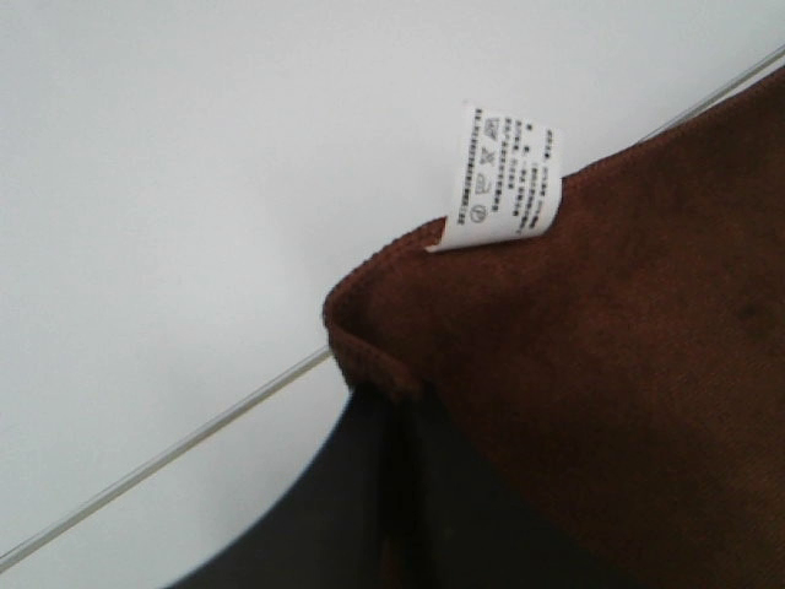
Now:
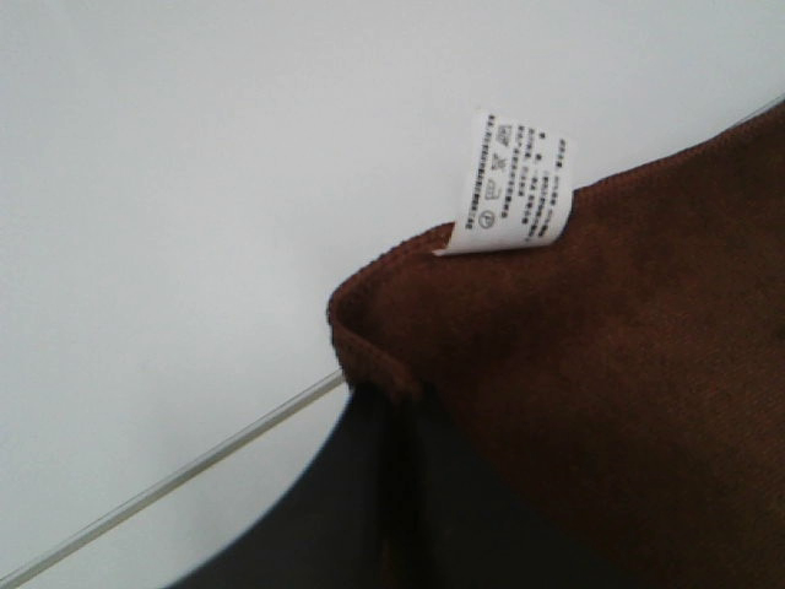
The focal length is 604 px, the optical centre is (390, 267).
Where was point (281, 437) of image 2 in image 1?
[282, 403]
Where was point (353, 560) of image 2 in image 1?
on the gripper
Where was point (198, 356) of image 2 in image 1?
[199, 332]
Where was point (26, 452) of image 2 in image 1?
[40, 424]
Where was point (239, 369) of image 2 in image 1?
[240, 343]
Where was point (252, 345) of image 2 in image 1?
[250, 321]
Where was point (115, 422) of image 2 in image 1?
[125, 395]
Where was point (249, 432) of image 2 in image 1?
[252, 400]
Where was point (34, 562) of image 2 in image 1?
[56, 524]
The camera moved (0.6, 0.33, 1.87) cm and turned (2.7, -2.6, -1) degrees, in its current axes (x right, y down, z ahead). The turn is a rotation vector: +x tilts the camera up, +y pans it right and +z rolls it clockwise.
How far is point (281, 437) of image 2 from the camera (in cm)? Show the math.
In image 1: (282, 403)
Lens distortion: small
Without the rotation = (282, 403) rotated by (-2.7, 2.6, 1) degrees = (306, 430)
Disparity in x = 306 − 281 = 25 px
Pixels from centre = 306 − 390 = -84 px
Depth = (focal length × move right − pixels from centre × move ahead) ÷ disparity = (604 × 0.6 − (-84) × 1.87) ÷ 25 = (362.4 − (-157.08)) ÷ 25 = 519.48 ÷ 25 = 20.8 cm
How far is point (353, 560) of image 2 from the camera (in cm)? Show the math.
In image 1: it moves with the camera, so can't triangulate
Depth by eye ≈ 6.3 cm
